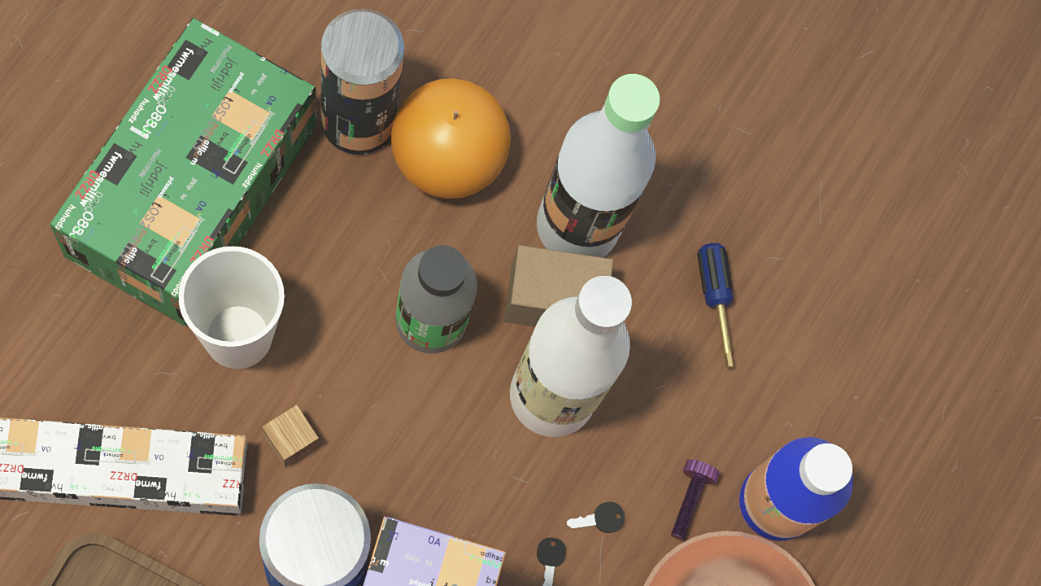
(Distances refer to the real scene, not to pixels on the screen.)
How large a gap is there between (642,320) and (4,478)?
1.446 ft

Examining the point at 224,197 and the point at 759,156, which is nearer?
the point at 224,197

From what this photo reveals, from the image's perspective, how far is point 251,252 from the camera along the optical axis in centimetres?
111.5

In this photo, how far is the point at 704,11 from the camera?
1.31 m

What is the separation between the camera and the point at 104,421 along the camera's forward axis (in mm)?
1172

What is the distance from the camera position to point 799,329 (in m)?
1.25

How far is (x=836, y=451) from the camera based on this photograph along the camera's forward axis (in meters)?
1.09

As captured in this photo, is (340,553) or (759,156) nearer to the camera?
(340,553)

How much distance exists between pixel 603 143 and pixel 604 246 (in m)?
0.15

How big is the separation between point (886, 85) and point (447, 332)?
0.40m

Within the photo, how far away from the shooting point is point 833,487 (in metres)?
1.08

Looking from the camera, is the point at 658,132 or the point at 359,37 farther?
the point at 658,132

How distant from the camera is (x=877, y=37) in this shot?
4.321 feet

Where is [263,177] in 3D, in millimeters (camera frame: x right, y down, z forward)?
(-172, -78, 1176)

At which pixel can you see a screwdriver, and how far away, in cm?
(717, 289), 122.5 cm

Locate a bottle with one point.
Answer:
[572,359]

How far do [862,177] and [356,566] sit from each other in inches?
19.23

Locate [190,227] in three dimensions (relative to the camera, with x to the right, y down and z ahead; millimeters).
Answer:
(-214, -43, 1141)

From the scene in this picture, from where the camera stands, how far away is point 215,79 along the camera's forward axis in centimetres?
117.2
